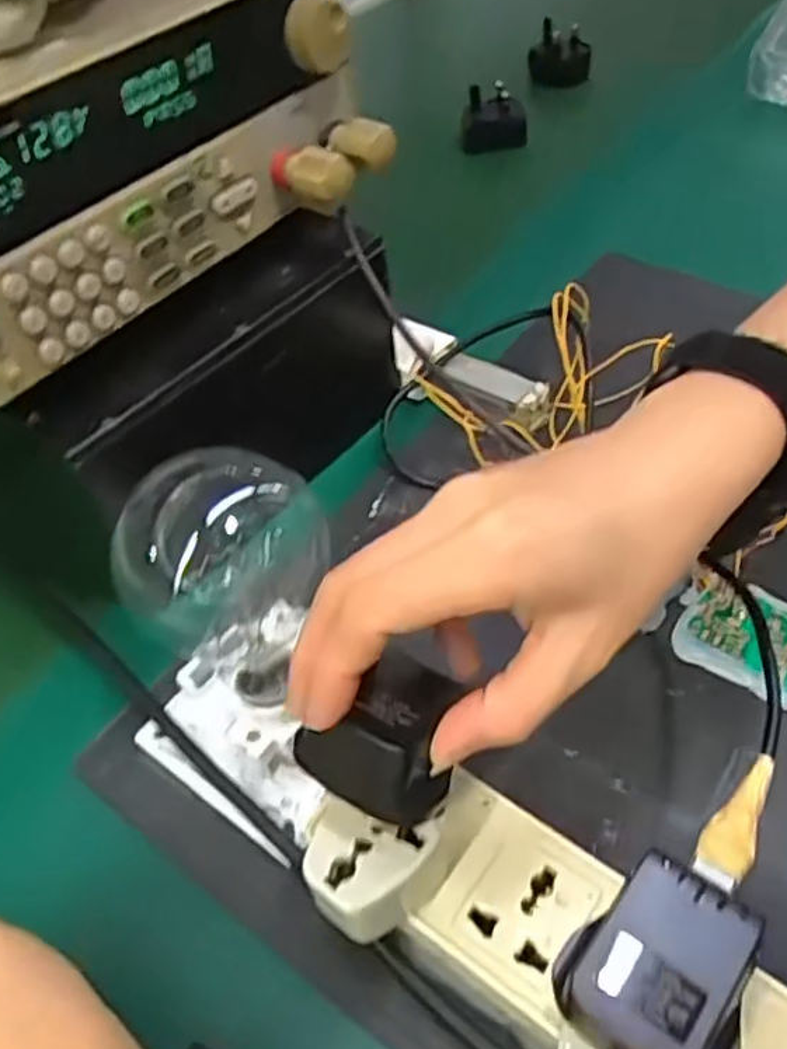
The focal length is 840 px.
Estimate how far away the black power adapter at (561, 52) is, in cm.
76.8
